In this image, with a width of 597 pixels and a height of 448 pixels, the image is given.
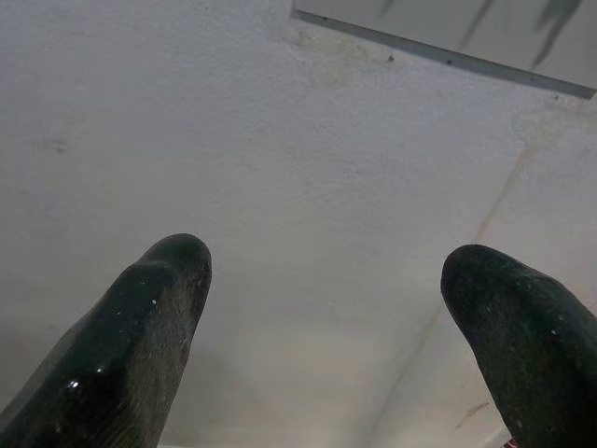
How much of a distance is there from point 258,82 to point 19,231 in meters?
0.337

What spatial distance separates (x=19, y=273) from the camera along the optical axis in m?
0.480

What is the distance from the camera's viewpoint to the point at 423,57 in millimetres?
352

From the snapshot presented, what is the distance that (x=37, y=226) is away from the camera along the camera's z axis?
0.442 metres

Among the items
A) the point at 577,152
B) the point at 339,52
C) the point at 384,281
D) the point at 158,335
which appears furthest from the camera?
the point at 384,281

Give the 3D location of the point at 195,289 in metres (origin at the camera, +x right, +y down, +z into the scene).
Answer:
(-0.026, 0.016, 0.092)

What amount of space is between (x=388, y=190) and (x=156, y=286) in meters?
0.390

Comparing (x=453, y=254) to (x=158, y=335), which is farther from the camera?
(x=453, y=254)

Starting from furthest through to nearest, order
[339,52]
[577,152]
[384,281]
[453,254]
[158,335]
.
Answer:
[384,281], [577,152], [339,52], [453,254], [158,335]

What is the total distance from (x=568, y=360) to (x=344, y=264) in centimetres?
43.7

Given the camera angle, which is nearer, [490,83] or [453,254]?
[453,254]

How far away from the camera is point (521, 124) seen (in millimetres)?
397

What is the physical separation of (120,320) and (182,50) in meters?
0.337

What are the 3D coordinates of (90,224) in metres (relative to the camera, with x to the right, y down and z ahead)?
(-0.249, -0.001, 0.445)

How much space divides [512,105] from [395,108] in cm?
12.2

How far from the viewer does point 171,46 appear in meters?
0.338

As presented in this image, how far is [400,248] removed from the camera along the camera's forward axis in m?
0.487

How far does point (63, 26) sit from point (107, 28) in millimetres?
36

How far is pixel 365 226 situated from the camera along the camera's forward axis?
0.463 m

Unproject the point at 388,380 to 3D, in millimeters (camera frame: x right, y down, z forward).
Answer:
(150, 268, 655)

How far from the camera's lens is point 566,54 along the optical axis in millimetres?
356

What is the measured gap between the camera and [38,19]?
0.321m

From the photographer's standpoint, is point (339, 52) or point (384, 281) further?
point (384, 281)
